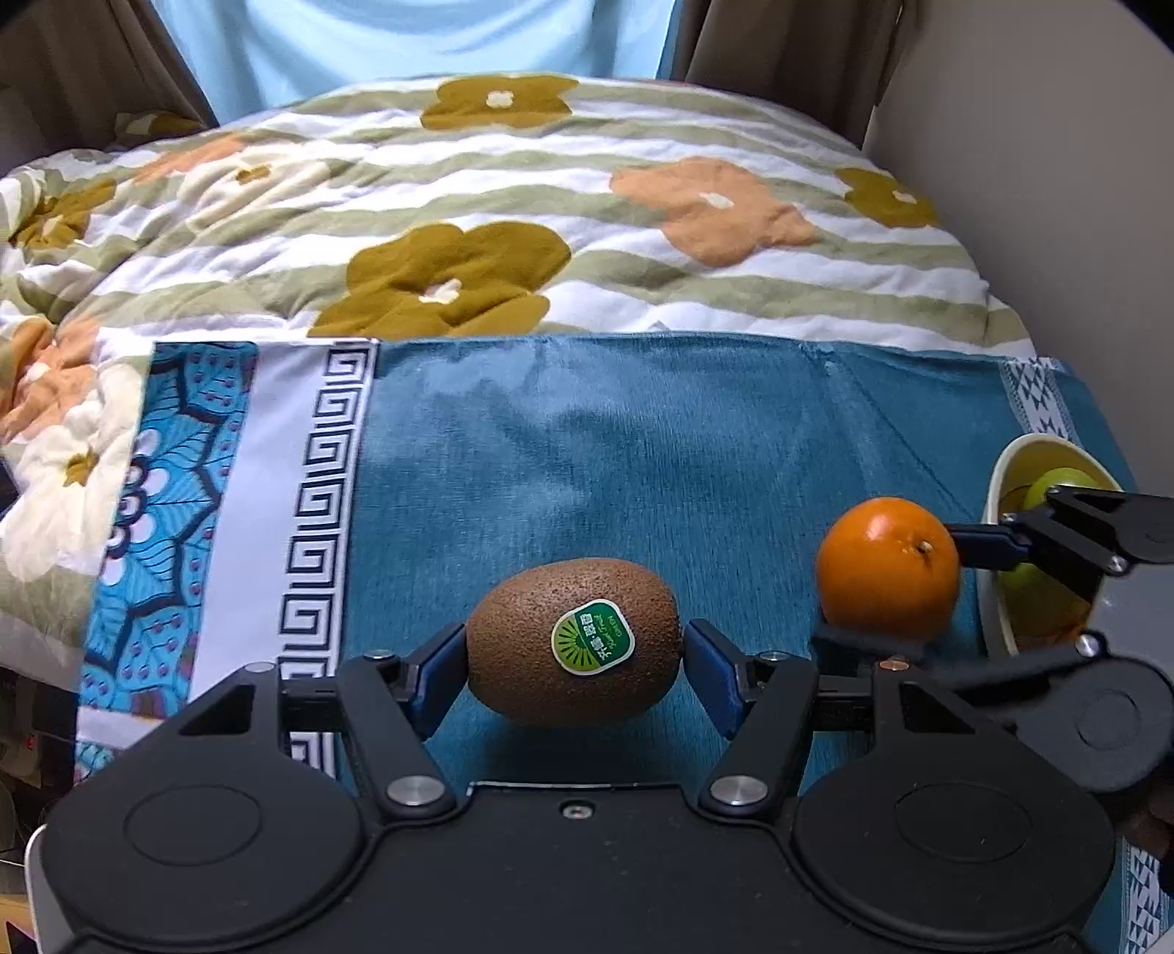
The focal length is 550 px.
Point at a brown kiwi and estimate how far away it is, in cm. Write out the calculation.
Pixel: (519, 677)
Edges: (467, 649), (680, 636)
Size in the image = √((680 − 467)² + (649 − 636)²) = 213 px
Real size ≈ 5.6 cm
Distance from the camera = focal length × real size ÷ size in the image = 550 × 5.6 ÷ 213 = 14.5 cm
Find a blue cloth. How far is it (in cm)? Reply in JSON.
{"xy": [621, 41], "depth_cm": 102.2}
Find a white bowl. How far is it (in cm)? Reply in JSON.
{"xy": [1029, 455], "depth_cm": 22.4}
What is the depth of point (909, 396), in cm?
27.0
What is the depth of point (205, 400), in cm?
22.6
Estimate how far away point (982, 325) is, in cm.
60.0
